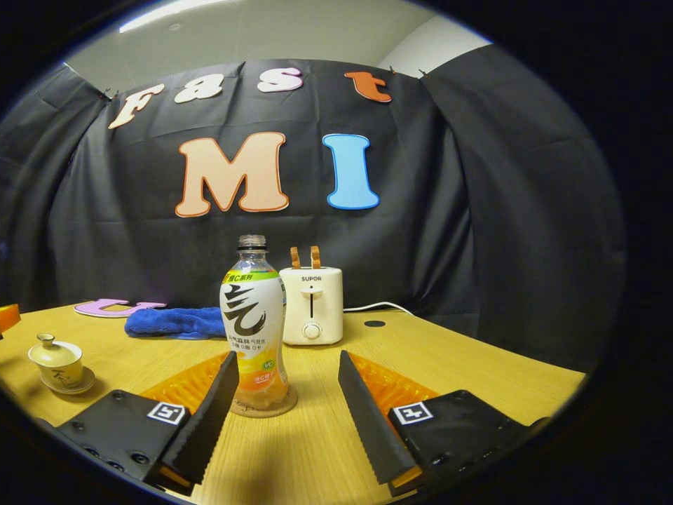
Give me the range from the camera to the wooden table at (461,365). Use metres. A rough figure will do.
I'd say 0.27 m.
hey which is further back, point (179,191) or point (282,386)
Point (179,191) is farther.
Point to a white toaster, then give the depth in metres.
(310,305), 0.39 m
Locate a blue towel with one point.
(172,322)
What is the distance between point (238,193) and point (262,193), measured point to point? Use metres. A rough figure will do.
About 0.08 m, straight-line.
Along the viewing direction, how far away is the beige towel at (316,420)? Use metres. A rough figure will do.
I can't spot any beige towel.
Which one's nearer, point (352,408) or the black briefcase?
I can't spot any black briefcase.
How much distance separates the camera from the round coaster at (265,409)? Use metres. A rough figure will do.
0.17 m.
